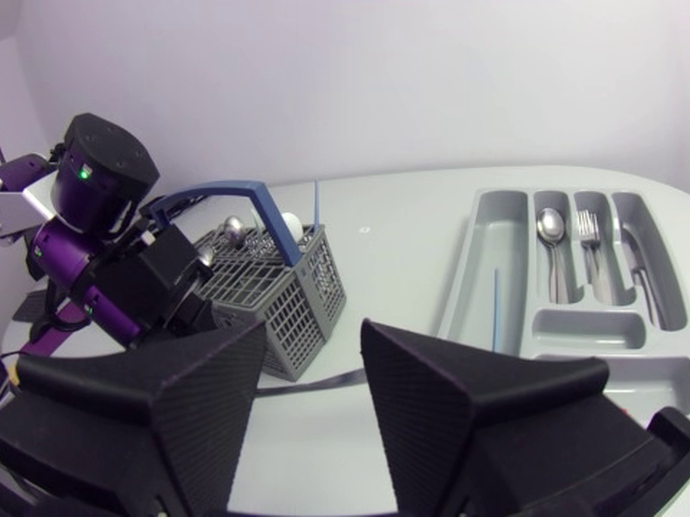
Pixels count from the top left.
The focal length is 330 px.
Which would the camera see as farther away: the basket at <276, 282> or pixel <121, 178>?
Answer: basket at <276, 282>
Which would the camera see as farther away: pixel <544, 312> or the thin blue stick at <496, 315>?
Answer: thin blue stick at <496, 315>
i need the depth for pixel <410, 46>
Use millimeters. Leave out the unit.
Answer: 589
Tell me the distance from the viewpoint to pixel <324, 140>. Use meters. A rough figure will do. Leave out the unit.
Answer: 0.83
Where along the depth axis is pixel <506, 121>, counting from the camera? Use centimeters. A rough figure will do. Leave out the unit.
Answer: 61
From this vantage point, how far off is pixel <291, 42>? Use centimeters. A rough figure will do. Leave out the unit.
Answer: 68
